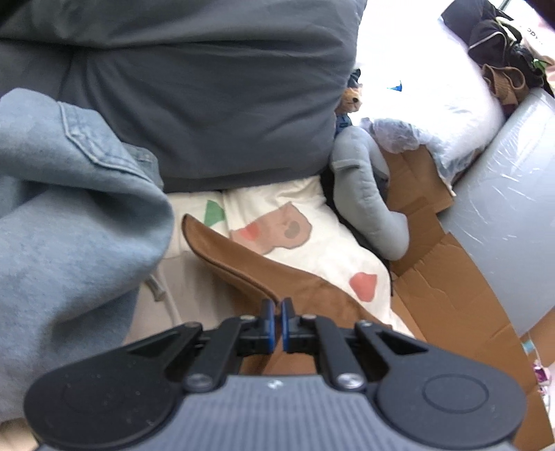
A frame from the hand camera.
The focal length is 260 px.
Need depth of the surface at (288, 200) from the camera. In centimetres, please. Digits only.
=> 43.7
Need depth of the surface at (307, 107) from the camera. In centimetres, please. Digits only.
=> 37.1
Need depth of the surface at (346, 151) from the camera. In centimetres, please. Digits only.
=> 44.4
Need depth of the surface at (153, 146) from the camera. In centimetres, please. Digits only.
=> 28.1
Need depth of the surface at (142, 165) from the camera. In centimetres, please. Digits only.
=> 23.9
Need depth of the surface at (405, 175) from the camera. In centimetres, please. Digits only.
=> 57.3
